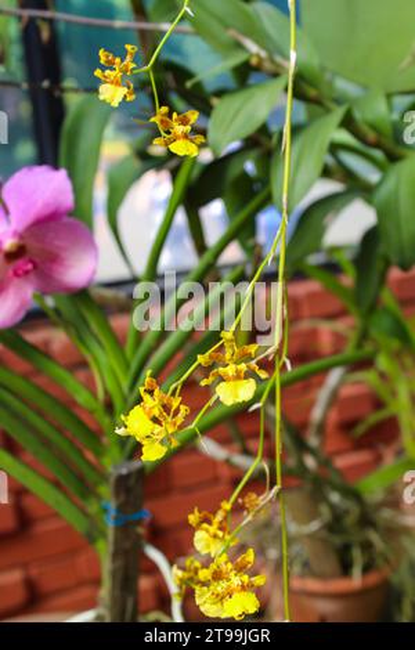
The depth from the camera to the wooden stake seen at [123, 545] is 0.858 metres.
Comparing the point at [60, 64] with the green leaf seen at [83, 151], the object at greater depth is the point at [60, 64].
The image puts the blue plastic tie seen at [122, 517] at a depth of 0.842 metres.
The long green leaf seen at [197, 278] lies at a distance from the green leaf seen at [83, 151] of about 0.133 metres.
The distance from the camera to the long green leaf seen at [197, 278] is 0.858 metres.
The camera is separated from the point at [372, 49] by 0.864 metres.
